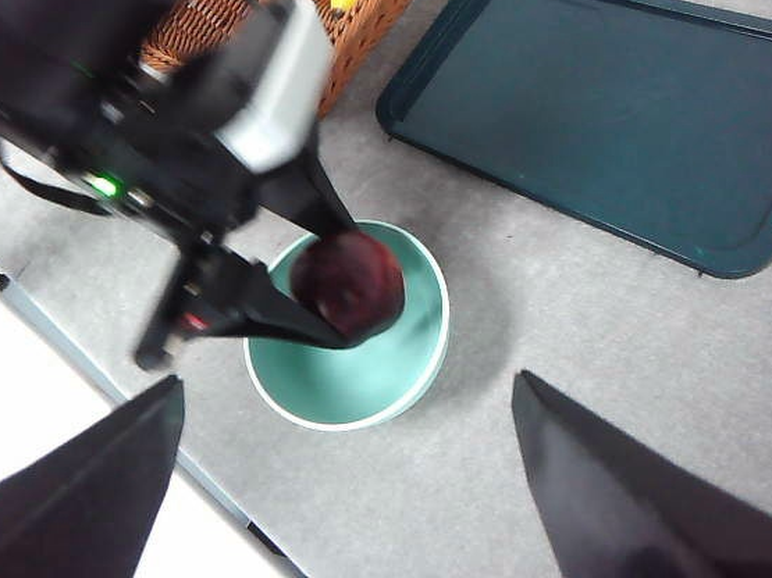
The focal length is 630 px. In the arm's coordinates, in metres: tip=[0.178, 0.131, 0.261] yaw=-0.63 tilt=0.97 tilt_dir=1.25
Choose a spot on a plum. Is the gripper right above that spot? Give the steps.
Plum: pixel (349, 284)
Where the gripper would land: (534, 530)
Gap right in the picture ≈ -0.050 m
Gap up in the picture ≈ 0.087 m
Picture right, in the arm's axes = (cos(yaw), sin(yaw)) = (cos(-0.63), sin(-0.63)) = (0.808, -0.589)
Picture up, in the arm's axes = (-sin(yaw), cos(yaw)) = (0.589, 0.808)
Move = gap right × picture right + gap up × picture up = -0.050 × (0.808, -0.589) + 0.087 × (0.589, 0.808) = (0.011, 0.100) m
Goal = tip + move = (0.178, 0.131) + (0.011, 0.100) = (0.189, 0.231) m
Distance to move = √(0.011² + 0.100²) = 0.101 m
Lined up (within 0.02 m)? 0.101 ≥ 0.02, so no
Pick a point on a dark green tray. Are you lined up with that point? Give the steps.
Dark green tray: pixel (587, 106)
Where the gripper would land: (534, 530)
Gap right in the picture ≈ 0.068 m
Gap up in the picture ≈ 0.244 m
Picture right, in the arm's axes = (cos(yaw), sin(yaw)) = (cos(-0.63), sin(-0.63)) = (0.808, -0.589)
Picture up, in the arm's axes = (-sin(yaw), cos(yaw)) = (0.589, 0.808)
Move = gap right × picture right + gap up × picture up = 0.068 × (0.808, -0.589) + 0.244 × (0.589, 0.808) = (0.199, 0.157) m
Goal = tip + move = (0.178, 0.131) + (0.199, 0.157) = (0.377, 0.288) m
Distance to move = √(0.199² + 0.157²) = 0.253 m
Lined up (within 0.02 m)? 0.253 ≥ 0.02, so no
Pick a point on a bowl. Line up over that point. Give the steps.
Bowl: pixel (351, 377)
Where the gripper would land: (534, 530)
Gap right in the picture ≈ -0.097 m
Gap up in the picture ≈ 0.087 m
Picture right, in the arm's axes = (cos(yaw), sin(yaw)) = (cos(-0.63), sin(-0.63)) = (0.808, -0.589)
Picture up, in the arm's axes = (-sin(yaw), cos(yaw)) = (0.589, 0.808)
Move = gap right × picture right + gap up × picture up = -0.097 × (0.808, -0.589) + 0.087 × (0.589, 0.808) = (-0.027, 0.127) m
Goal = tip + move = (0.178, 0.131) + (-0.027, 0.127) = (0.151, 0.258) m
Distance to move = √((-0.027)² + 0.127²) = 0.130 m
Lined up before moving (within 0.02 m)? 0.130 ≥ 0.02, so no
